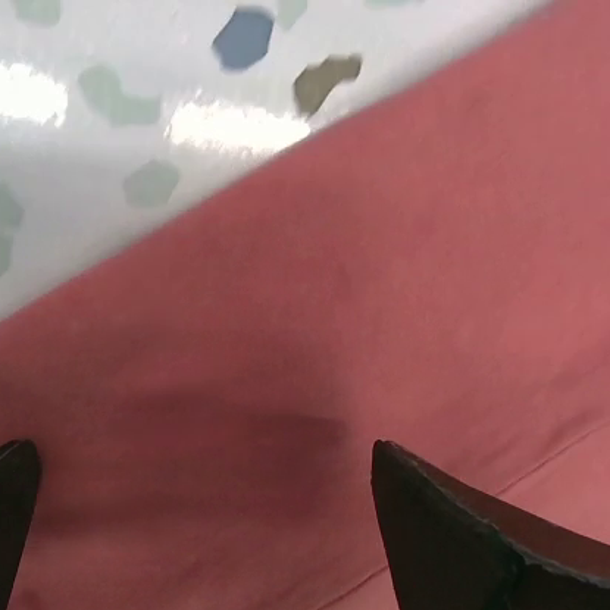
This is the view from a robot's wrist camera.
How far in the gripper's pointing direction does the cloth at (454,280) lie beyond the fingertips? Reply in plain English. Roughly 4.3 centimeters.
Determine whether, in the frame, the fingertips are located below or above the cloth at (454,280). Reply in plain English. In the frame, the fingertips are below the cloth at (454,280).
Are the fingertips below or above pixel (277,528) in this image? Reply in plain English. In the image, the fingertips are above pixel (277,528).
